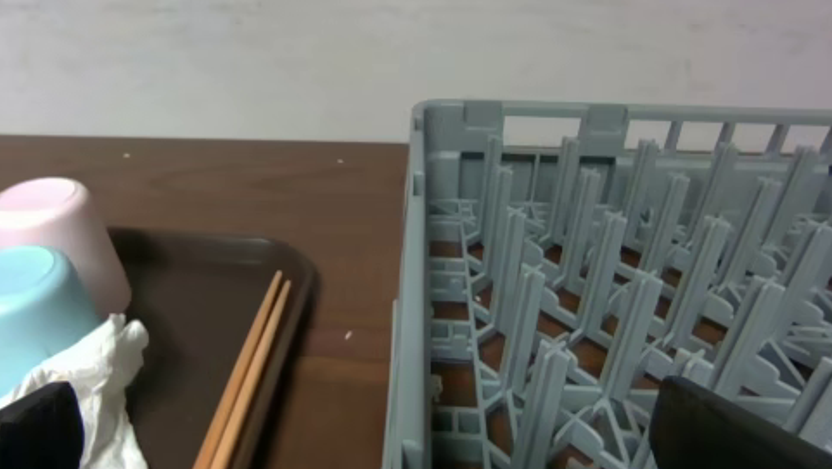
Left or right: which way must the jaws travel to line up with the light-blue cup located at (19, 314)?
Left

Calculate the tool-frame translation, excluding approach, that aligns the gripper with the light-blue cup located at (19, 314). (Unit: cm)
Left: 15.3 cm, then down: 6.7 cm

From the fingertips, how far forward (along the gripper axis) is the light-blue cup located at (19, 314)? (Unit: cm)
13.3 cm

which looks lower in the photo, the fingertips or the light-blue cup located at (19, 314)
The fingertips

